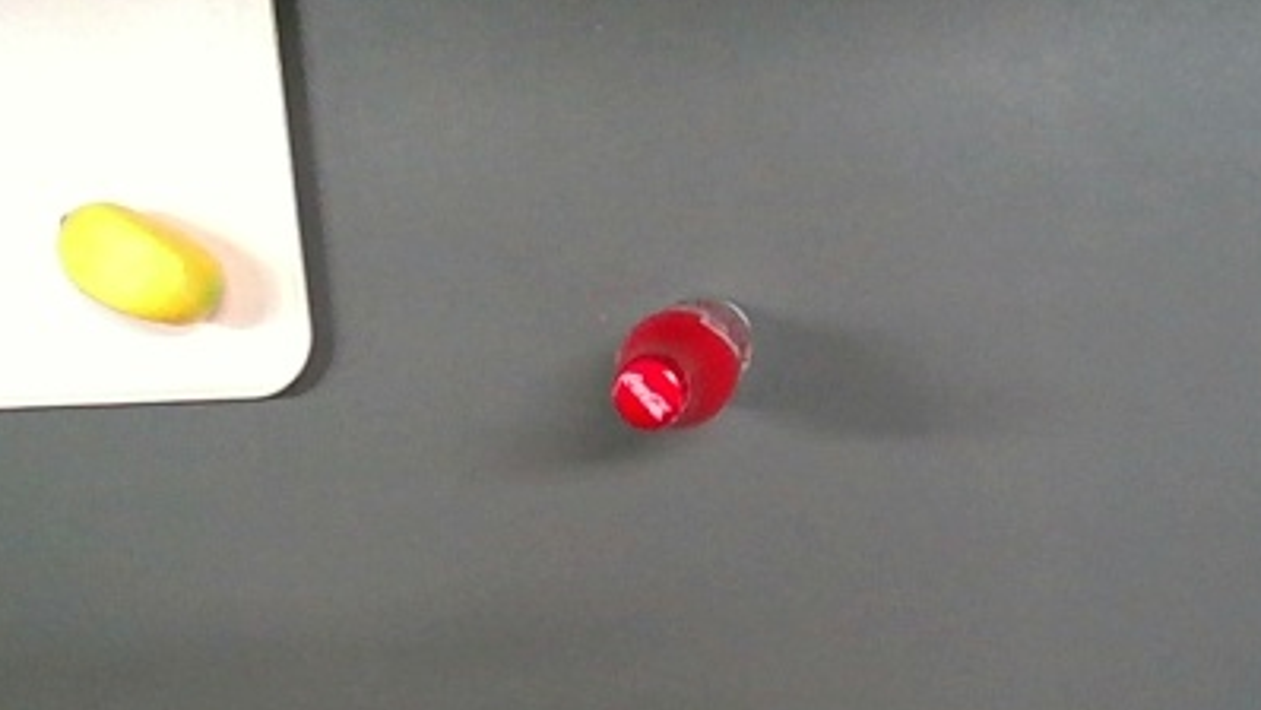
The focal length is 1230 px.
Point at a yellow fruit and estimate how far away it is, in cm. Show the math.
Location: (128, 261)
Edges: (120, 308), (158, 220)
Size in pixels = √((158 − 120)² + (308 − 220)²) = 96 px
True size ≈ 4.7 cm
Distance from the camera = focal length × true size / size in pixels = 1230 × 4.7 / 96 = 60.2 cm
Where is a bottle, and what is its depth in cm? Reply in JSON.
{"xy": [685, 356], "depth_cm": 47.3}
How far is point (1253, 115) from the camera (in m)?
0.596
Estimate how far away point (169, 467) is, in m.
0.665
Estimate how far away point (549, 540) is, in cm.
66.2
